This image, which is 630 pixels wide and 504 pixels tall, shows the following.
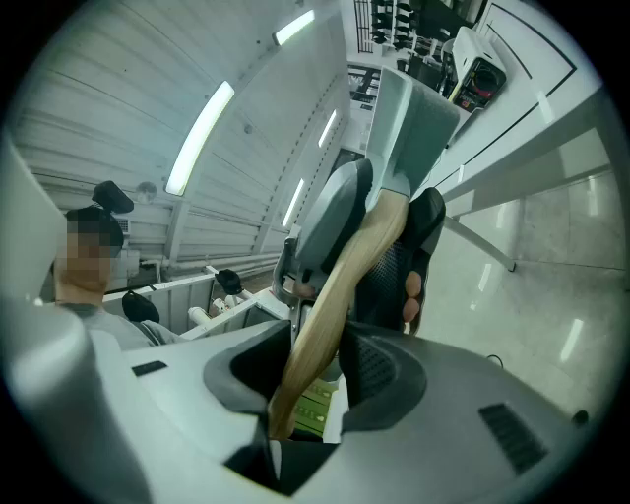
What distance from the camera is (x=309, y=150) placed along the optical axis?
10.609ft

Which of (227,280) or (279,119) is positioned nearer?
(227,280)

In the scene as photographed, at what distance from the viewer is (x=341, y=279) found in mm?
97

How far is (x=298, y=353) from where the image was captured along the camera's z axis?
0.091 meters

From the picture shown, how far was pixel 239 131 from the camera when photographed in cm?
156.6

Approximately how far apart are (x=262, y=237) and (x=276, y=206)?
2.450 ft

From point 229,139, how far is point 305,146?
6.288 feet

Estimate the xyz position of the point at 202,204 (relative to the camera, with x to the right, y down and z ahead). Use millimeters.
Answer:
(-1452, -593, 1616)

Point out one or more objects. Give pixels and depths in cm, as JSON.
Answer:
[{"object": "handle", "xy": [340, 285], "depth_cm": 9.6}]

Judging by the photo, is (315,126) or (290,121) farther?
(315,126)

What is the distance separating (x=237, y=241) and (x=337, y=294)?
2.911m

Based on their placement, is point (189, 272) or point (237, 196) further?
point (237, 196)

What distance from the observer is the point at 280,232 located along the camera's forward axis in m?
3.851

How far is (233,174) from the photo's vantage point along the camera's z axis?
1880 mm

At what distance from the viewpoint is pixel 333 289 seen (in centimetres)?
9.7

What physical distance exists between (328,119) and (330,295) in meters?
4.399

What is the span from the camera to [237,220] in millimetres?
2385

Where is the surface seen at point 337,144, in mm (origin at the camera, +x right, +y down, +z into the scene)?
(662, -3114, 3817)
